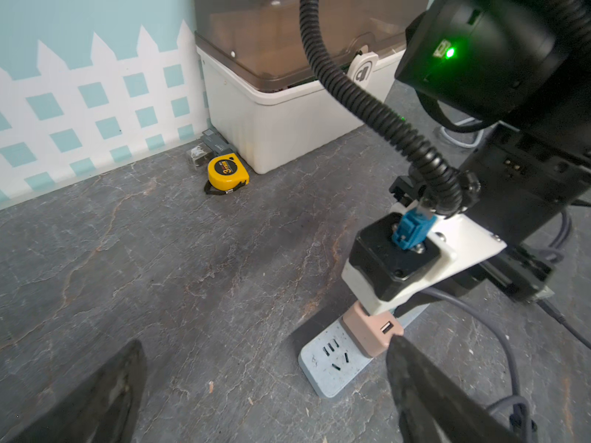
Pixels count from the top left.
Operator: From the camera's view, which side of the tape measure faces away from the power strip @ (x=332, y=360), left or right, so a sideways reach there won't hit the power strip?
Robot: left
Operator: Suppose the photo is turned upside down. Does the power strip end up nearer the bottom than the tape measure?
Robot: no
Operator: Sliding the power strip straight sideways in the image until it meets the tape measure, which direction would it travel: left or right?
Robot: left
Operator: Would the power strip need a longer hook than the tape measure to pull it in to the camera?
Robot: no
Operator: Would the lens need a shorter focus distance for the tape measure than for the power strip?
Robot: no
